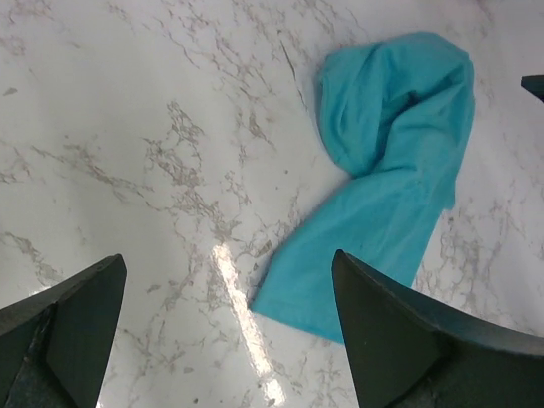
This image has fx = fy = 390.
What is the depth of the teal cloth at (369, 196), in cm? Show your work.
Real span ≈ 38.5 cm
Endpoints: (328, 338), (417, 33)
Span in the image = √((417 - 328)² + (338 - 33)²) = 318 px
Depth = focal length × real span / span in the image = 390 × 38.5 / 318 = 47.2 cm
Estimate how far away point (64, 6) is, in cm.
37.8
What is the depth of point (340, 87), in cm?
45.1
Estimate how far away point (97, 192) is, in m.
0.379
